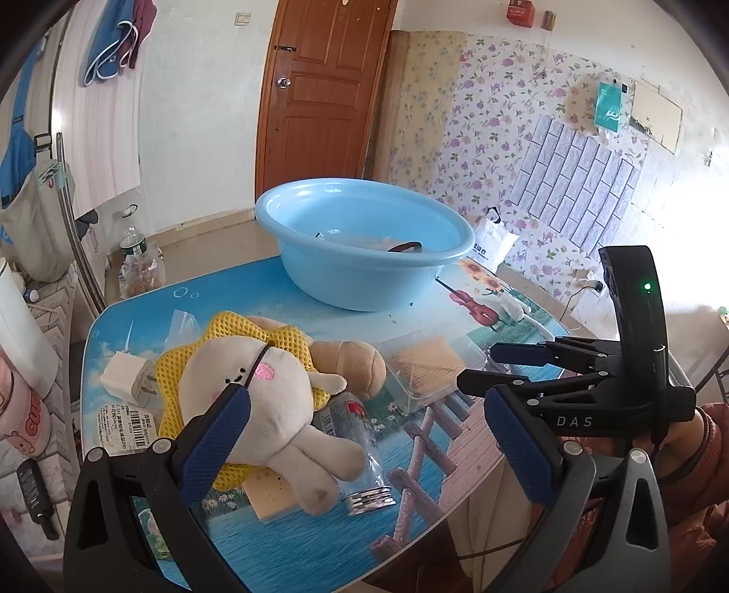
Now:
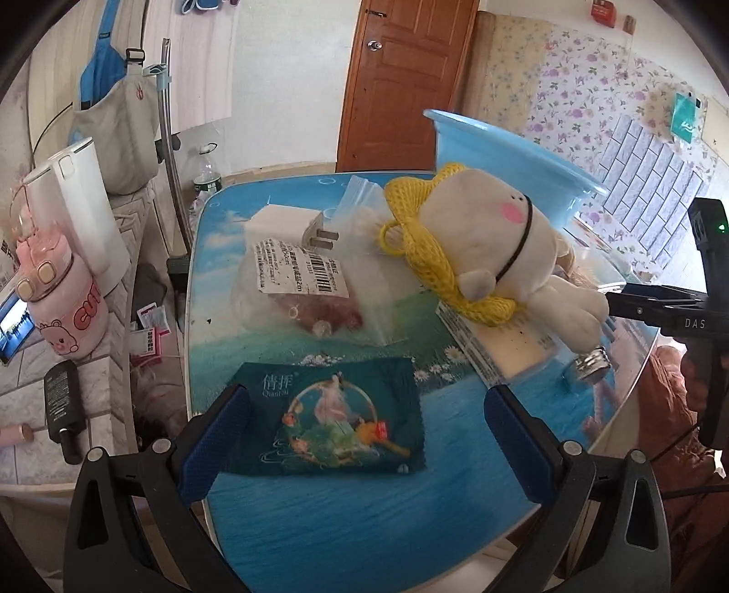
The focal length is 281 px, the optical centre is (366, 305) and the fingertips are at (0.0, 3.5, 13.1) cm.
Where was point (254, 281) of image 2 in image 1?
[98, 442]
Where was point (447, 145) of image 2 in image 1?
[285, 246]
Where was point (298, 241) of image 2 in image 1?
[129, 396]
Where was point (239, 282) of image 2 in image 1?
[94, 440]
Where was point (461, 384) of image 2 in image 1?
[242, 511]
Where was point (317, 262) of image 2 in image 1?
[136, 421]
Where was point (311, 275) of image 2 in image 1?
[131, 434]
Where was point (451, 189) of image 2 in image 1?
[189, 369]
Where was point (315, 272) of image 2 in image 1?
[134, 431]
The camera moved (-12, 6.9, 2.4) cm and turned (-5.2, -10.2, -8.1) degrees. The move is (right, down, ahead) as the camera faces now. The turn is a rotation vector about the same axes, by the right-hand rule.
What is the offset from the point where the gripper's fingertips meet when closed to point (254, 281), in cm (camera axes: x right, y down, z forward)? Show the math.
Same point in image 1: (98, 442)
Lens distortion: too large to triangulate
Estimated depth ≈ 12.0 cm
Right of the camera ≈ -5.1 cm
Down from the camera ≈ -1.1 cm
From the fingertips = (right, down, depth) - fingertips = (-5.1, -1.1, 12.0) - (0.0, 3.5, 13.1) = (-5.1, -4.6, -1.1) cm
Is that point where the fingertips would close? no
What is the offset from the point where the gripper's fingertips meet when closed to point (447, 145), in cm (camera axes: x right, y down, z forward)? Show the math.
Same point in image 1: (285, 246)
Lens distortion: too large to triangulate
Estimated depth ≈ 26.2 cm
Right of the camera ≈ 8.9 cm
Down from the camera ≈ -17.5 cm
From the fingertips = (right, down, depth) - fingertips = (8.9, -17.5, 26.2) - (0.0, 3.5, 13.1) = (8.9, -21.0, 13.1) cm
Is that point where the fingertips would close? no
